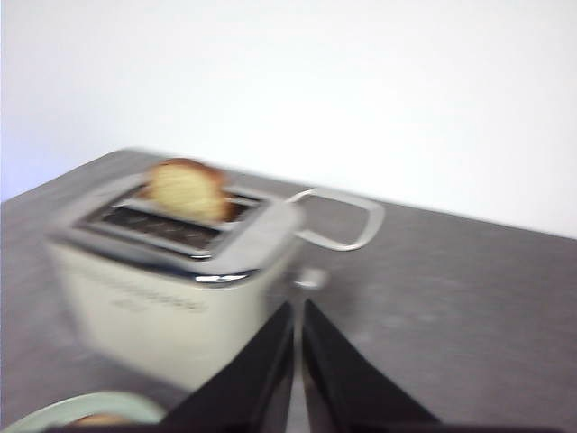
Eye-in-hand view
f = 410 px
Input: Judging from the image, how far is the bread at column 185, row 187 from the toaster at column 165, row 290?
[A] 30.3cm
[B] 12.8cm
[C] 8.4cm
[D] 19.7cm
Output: B
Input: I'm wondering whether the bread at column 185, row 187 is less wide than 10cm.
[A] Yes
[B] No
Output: A
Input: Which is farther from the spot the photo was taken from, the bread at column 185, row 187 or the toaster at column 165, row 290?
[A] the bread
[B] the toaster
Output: A
